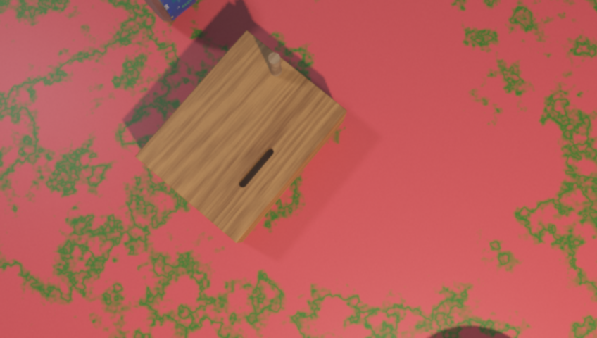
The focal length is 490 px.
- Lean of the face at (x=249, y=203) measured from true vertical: 90 deg
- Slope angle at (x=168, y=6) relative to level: 80 deg
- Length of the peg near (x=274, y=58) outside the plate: 3 centimetres
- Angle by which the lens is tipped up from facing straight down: 8 deg
